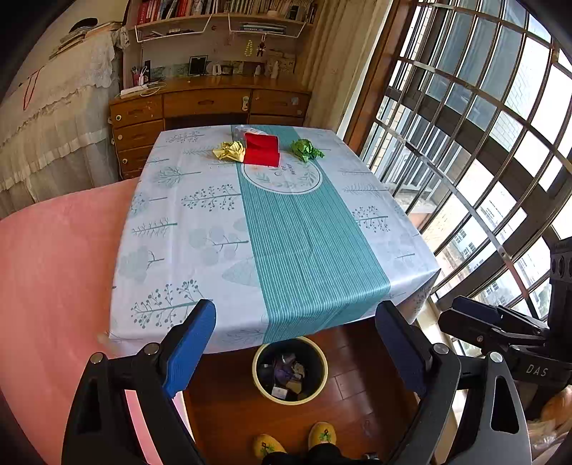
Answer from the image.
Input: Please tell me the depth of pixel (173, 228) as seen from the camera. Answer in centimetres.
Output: I'd estimate 38.8 cm.
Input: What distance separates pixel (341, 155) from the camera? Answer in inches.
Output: 27.7 in, roughly.
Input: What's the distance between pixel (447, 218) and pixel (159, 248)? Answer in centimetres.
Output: I get 90.9 cm.
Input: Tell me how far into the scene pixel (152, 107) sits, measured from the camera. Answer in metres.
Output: I'd say 0.855 m.
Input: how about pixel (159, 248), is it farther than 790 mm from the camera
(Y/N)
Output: N.
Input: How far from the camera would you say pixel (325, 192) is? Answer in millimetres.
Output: It's 544 mm away.
